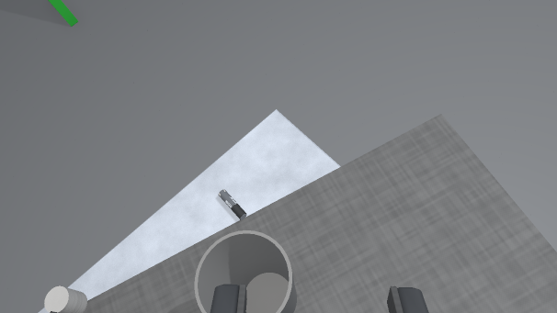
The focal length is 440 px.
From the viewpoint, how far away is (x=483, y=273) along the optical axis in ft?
1.466

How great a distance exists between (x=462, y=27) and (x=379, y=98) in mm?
436

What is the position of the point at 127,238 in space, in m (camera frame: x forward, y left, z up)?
(0.541, 0.186, -0.100)

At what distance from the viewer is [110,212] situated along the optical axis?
1.587 m

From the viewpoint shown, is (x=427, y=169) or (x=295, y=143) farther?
(x=295, y=143)

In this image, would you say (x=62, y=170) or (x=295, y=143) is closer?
(x=295, y=143)

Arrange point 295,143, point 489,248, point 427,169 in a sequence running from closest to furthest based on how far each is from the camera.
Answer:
point 489,248 < point 427,169 < point 295,143

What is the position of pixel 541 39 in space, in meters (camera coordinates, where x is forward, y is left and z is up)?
(1.565, -0.934, 0.414)

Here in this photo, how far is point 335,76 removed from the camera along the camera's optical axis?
65.45 inches

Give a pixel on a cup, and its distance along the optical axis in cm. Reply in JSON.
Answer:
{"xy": [252, 269], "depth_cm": 46.8}

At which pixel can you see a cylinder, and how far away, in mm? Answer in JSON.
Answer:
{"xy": [65, 301], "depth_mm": 480}

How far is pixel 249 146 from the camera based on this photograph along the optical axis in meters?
0.565

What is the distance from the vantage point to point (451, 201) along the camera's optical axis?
485mm

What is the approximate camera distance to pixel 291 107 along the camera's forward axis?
5.372 ft

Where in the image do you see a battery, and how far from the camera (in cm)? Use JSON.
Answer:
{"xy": [233, 204], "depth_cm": 52.2}

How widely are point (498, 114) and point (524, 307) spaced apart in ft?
3.911

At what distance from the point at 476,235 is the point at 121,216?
1354 millimetres

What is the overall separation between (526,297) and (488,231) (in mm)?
71

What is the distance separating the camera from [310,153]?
54.4 cm

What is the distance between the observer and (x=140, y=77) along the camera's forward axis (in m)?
1.847
